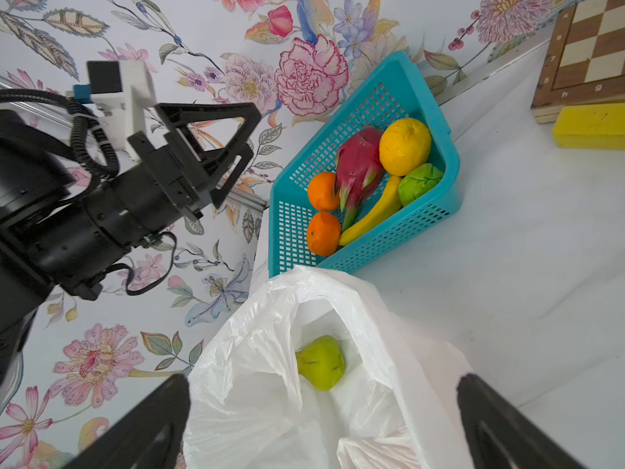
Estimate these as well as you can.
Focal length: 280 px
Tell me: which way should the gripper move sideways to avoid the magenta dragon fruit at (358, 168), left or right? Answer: left
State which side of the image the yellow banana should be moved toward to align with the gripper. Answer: left
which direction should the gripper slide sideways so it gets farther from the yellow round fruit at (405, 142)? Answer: left
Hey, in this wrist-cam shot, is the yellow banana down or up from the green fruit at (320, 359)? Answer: up
